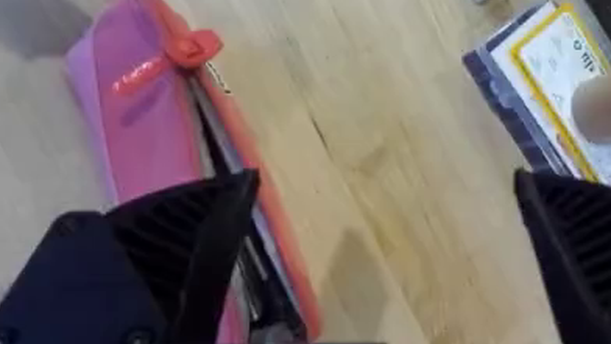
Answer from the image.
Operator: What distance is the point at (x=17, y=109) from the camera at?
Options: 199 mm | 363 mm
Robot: 363 mm
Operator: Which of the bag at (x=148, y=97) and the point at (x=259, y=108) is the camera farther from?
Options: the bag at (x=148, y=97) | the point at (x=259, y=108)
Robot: the point at (x=259, y=108)
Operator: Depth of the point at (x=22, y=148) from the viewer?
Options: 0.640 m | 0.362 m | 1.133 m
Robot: 0.362 m
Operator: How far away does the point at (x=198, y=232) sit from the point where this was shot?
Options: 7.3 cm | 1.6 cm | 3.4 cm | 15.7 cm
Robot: 15.7 cm
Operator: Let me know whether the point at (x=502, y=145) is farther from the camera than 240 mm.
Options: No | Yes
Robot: Yes
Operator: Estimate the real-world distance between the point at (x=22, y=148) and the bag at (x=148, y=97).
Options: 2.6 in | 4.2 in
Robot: 4.2 in
